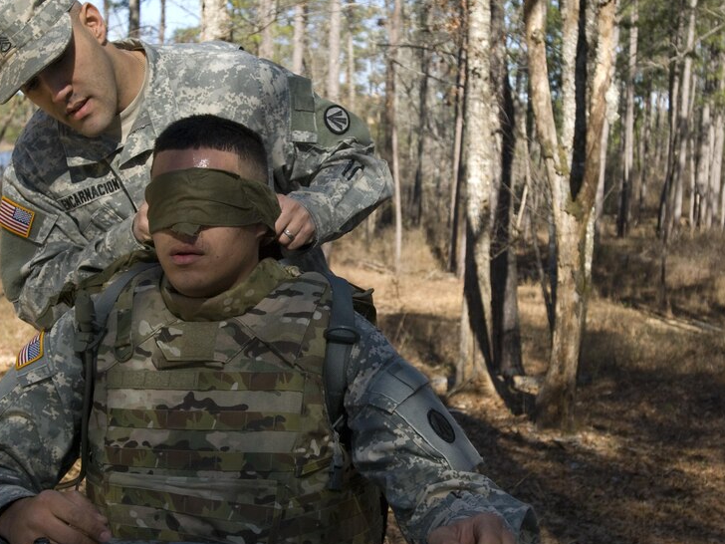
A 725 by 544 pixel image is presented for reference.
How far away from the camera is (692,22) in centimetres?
2191

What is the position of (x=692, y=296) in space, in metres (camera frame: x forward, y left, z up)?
(20.26, -6.31, -0.47)

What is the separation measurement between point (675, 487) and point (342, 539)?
590 cm

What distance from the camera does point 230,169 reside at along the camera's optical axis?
83.3 inches

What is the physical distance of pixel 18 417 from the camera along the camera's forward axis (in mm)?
2099

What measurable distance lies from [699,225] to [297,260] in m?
32.2

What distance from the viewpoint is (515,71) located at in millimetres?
15175

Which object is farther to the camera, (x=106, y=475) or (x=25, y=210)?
(x=25, y=210)

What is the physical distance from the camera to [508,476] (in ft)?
25.1

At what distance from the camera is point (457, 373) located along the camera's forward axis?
34.2 ft

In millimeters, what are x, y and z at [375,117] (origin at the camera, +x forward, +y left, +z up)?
(39246, -497, 5709)

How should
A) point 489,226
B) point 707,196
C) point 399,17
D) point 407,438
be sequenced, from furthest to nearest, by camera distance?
point 707,196, point 399,17, point 489,226, point 407,438

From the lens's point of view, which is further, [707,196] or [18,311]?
[707,196]

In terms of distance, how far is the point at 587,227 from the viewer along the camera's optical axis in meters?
8.03

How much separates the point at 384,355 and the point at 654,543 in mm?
4788

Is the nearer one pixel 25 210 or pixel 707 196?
pixel 25 210

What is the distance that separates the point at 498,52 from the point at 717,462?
4419 mm

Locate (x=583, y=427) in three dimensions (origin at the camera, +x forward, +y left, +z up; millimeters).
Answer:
(9093, -1892, -1337)

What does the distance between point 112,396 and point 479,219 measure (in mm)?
8043

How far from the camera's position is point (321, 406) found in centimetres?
204

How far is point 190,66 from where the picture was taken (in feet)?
8.57

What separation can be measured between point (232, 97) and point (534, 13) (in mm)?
5758

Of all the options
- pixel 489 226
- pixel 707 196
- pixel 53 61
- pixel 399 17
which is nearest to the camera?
pixel 53 61
